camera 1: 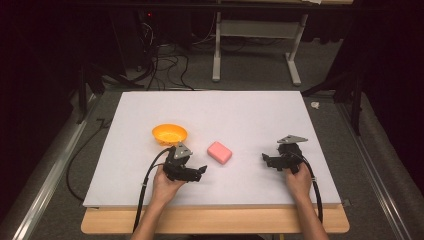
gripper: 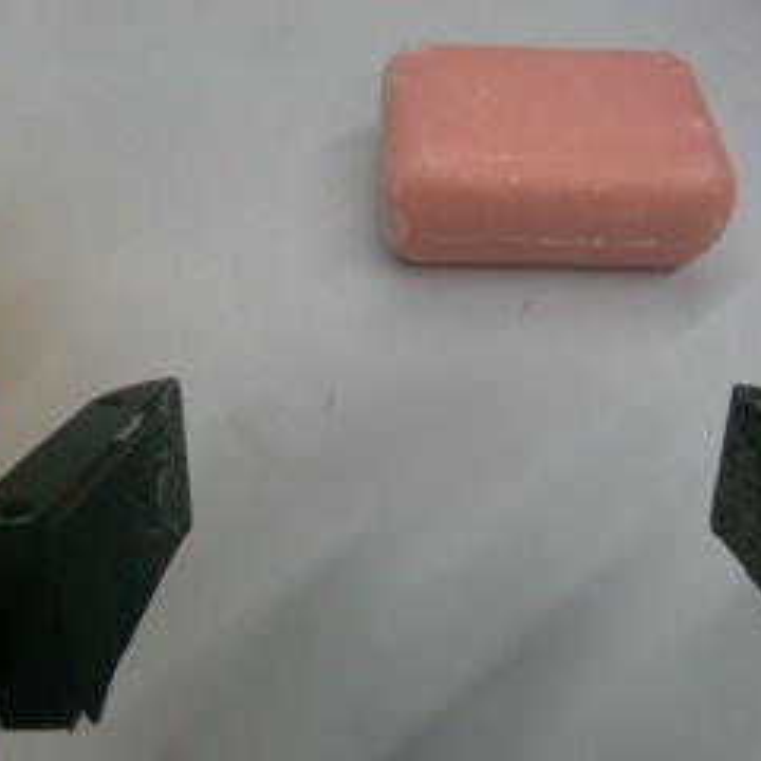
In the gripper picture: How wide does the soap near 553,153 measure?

5.2 centimeters

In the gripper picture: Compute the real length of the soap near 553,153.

7.4 centimeters

